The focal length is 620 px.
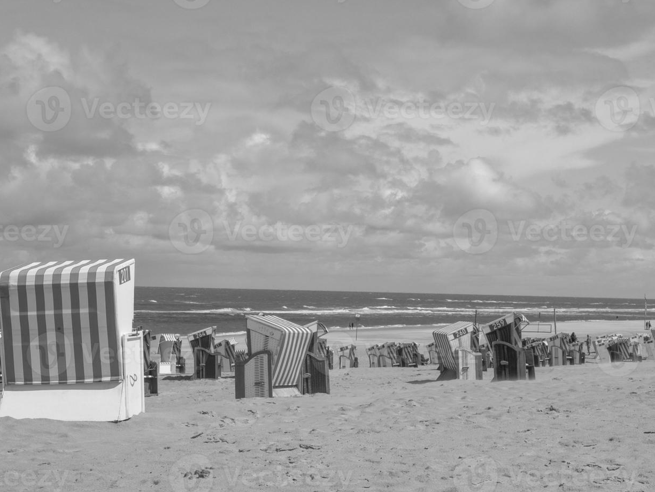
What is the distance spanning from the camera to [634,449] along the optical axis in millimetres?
5818

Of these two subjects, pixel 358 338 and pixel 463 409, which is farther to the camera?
pixel 358 338

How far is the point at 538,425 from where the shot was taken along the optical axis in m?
7.07

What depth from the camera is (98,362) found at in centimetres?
822

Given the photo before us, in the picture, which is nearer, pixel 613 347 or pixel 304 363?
pixel 304 363

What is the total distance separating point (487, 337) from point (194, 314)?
65.8 metres

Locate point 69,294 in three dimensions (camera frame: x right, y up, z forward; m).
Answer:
(-3.40, -0.64, 8.21)

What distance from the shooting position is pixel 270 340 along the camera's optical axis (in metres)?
11.1

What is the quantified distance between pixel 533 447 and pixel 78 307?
582 centimetres

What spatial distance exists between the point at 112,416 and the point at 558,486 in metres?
5.62

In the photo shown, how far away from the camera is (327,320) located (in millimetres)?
72653

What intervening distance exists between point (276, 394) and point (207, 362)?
5.75m

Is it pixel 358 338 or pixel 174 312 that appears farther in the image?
pixel 174 312

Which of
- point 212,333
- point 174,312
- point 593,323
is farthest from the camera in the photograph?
point 174,312

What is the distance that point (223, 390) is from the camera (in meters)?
12.8

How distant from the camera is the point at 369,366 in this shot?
2369 cm

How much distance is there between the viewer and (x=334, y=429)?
293 inches

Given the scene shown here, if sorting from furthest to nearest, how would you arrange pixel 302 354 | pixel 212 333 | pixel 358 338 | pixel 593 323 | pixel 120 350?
pixel 593 323, pixel 358 338, pixel 212 333, pixel 302 354, pixel 120 350

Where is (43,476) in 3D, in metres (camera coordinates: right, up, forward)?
(-2.53, -2.06, 5.56)

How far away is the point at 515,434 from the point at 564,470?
139cm

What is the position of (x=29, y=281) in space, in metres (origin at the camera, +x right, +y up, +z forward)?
(-3.98, -0.47, 8.32)

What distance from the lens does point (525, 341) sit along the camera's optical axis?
15.9 meters

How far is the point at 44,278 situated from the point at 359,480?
527 cm
